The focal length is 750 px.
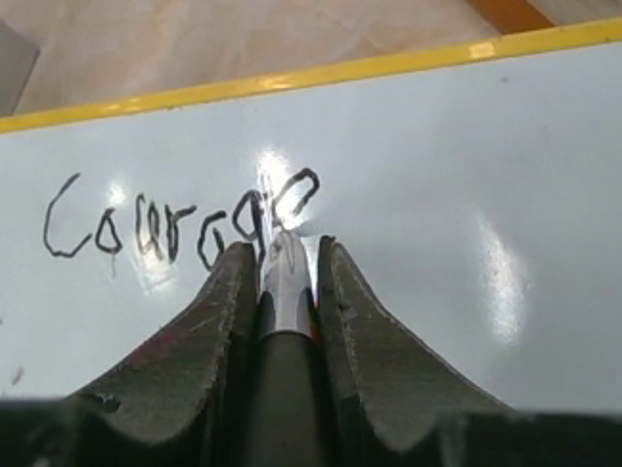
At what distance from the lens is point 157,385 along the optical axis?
8.4cm

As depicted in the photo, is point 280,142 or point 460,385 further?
point 280,142

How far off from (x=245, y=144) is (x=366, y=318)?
135mm

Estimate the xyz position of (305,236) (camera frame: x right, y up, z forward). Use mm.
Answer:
(-2, -1, 232)

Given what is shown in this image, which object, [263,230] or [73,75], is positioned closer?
[263,230]

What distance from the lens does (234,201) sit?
0.241 metres

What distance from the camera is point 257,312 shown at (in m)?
0.123

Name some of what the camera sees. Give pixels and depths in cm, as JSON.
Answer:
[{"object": "marker", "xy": [274, 437], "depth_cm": 8.1}]

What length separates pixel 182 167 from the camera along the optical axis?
0.248 metres

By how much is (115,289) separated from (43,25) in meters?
0.426

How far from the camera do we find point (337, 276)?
12.8 cm

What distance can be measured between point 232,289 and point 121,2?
0.521m

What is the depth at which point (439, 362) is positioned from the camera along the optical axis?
94mm

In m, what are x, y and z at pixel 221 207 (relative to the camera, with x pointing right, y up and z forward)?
(-0.029, 0.009, 0.244)

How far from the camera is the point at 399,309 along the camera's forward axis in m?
0.223

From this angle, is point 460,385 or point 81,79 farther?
point 81,79

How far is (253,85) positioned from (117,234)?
7.8cm

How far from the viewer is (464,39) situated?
423 mm
